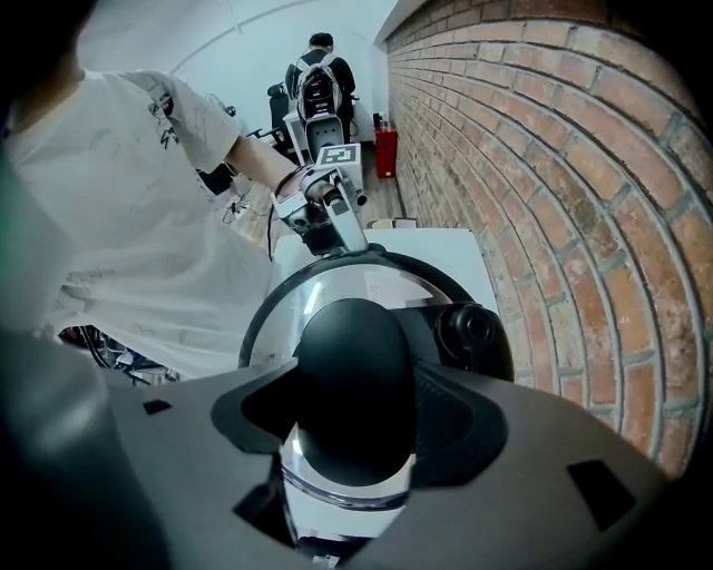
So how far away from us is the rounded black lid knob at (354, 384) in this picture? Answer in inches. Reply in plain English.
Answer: The rounded black lid knob at (354, 384) has a depth from the camera of 3.4 inches.
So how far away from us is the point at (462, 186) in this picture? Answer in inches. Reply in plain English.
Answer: The point at (462, 186) has a depth from the camera of 17.8 inches.
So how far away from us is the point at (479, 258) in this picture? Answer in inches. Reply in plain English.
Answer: The point at (479, 258) has a depth from the camera of 15.5 inches.
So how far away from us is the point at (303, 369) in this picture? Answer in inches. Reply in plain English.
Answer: The point at (303, 369) has a depth from the camera of 3.7 inches.
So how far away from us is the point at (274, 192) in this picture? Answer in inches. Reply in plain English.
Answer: The point at (274, 192) has a depth from the camera of 10.6 inches.
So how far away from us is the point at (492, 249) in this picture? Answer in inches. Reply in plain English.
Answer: The point at (492, 249) has a depth from the camera of 13.7 inches.
